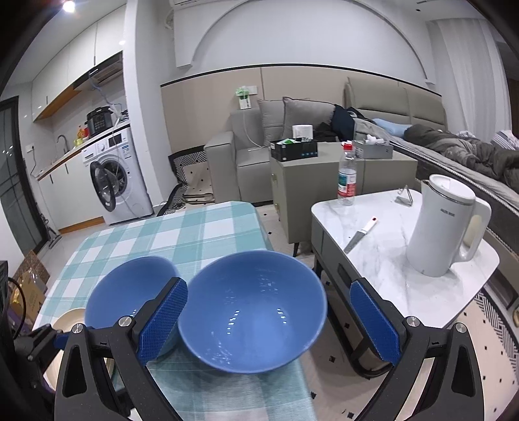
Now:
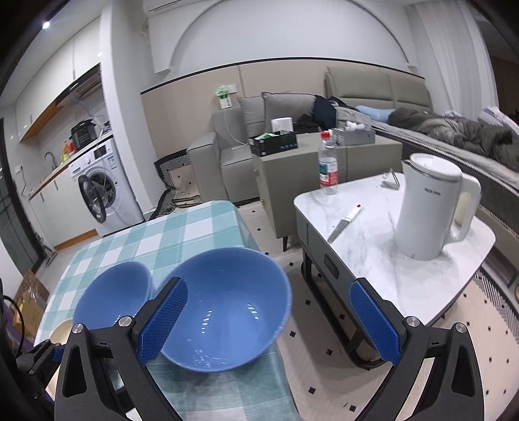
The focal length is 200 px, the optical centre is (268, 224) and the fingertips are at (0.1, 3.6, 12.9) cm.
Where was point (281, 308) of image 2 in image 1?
[315, 316]
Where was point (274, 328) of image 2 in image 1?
[308, 336]
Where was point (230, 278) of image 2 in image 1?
[260, 281]
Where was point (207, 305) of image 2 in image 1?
[233, 306]
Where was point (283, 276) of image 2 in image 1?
[318, 283]
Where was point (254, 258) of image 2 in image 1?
[286, 263]
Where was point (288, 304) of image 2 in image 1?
[324, 313]
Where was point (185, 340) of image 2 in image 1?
[210, 338]
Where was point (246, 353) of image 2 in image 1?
[273, 357]
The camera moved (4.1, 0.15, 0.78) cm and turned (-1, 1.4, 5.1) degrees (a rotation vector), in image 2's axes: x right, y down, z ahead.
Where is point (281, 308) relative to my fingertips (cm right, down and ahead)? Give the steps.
In image 1: (315, 316)
Lens distortion: too large to triangulate
Depth by eye ≈ 19.4 cm
Right of the camera ≈ 1.3 cm
Down from the camera ≈ 8.8 cm
From the fingertips = (right, down, depth) - fingertips = (1.3, 8.8, 19.4) - (0.1, 3.6, 12.9) = (1.2, 5.2, 6.5) cm
Between the fingers? no
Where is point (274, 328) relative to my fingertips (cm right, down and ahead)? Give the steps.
In image 1: (308, 336)
Lens distortion: too large to triangulate
Depth by eye ≈ 18.7 cm
Right of the camera ≈ 0.6 cm
Down from the camera ≈ 10.8 cm
From the fingertips = (right, down, depth) - fingertips = (0.6, 10.8, 18.7) - (0.1, 3.6, 12.9) = (0.5, 7.2, 5.8) cm
Between the fingers? no
